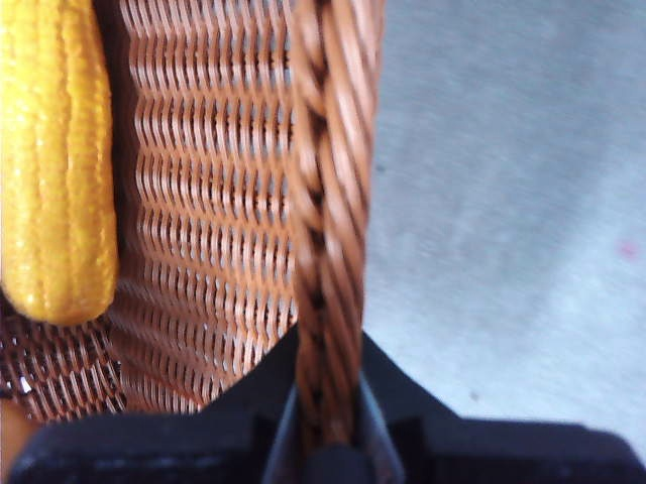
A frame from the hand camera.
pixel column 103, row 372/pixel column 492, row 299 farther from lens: pixel column 492, row 299
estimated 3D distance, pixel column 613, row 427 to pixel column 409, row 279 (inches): 6.2
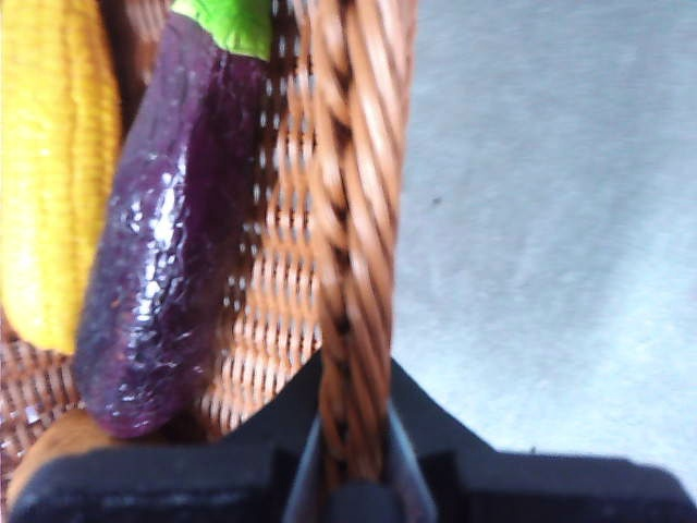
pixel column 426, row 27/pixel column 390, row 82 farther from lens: pixel column 426, row 27
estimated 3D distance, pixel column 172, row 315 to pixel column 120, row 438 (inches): 2.1
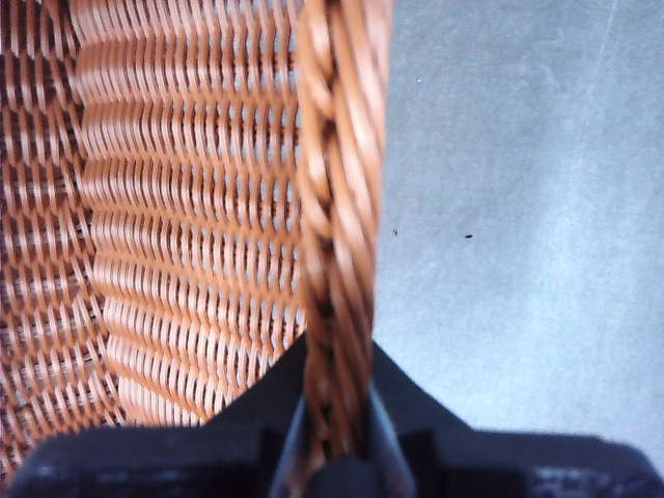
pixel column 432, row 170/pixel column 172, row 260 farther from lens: pixel column 432, row 170
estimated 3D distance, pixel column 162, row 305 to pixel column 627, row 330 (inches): 12.1
